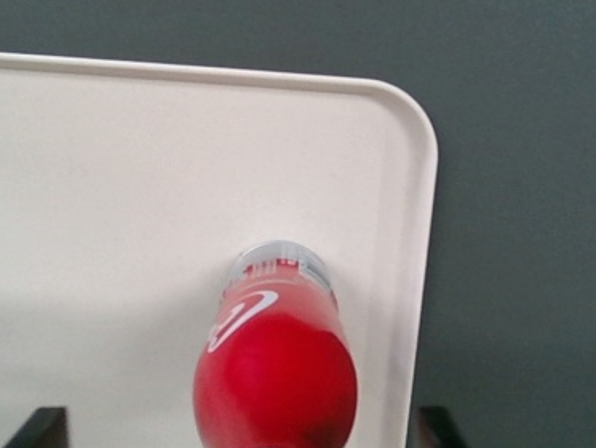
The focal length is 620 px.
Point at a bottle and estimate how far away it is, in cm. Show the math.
Position in the image: (275, 372)
Edge pixels: (195, 416), (353, 416)
Apparent size = 353 - 195 = 158 px
Actual size ≈ 4.3 cm
Depth = focal length * actual size / apparent size = 620 * 4.3 / 158 = 16.9 cm
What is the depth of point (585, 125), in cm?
28.9
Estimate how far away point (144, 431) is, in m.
0.307
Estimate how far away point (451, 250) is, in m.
0.297
